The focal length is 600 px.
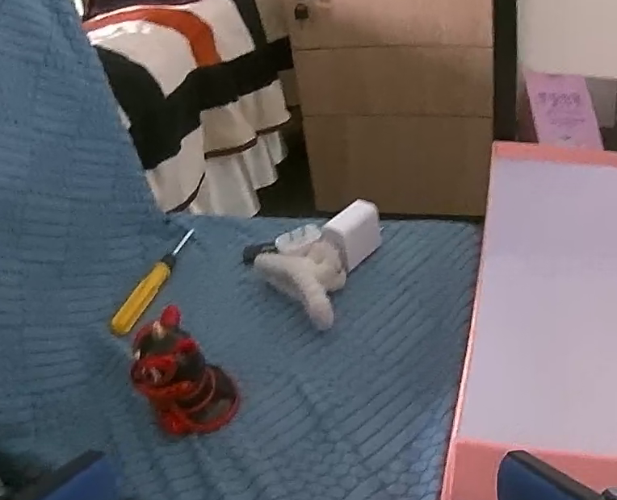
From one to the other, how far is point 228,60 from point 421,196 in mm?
510

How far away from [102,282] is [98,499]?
0.534m

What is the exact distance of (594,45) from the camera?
483 mm

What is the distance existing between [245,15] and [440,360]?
840 millimetres

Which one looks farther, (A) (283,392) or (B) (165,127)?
(B) (165,127)

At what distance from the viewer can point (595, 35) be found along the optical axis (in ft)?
1.569

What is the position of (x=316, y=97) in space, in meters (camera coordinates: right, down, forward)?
(0.017, -0.308, 1.182)

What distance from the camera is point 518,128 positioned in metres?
0.540

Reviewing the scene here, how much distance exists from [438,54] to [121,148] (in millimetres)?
667

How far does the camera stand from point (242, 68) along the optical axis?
1.044 metres

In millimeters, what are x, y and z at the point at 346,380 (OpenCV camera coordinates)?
(31, 106, 483)

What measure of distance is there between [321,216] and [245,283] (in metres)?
0.786

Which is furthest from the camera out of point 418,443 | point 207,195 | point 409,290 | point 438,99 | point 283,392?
point 438,99

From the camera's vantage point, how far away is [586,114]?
50.80 inches

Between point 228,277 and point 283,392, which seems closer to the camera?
point 283,392

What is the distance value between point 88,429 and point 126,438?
0.043 m

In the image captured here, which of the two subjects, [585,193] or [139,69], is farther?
[139,69]

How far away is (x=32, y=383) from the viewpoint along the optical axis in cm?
48.9

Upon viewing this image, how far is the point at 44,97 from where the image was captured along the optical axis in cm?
53.9

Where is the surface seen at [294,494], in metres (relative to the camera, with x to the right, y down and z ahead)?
(-0.010, 0.173, 0.401)

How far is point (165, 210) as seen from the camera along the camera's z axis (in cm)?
77.8

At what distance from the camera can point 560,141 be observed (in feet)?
4.213

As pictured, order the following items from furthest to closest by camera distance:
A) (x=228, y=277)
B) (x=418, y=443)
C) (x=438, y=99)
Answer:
(x=438, y=99) → (x=228, y=277) → (x=418, y=443)
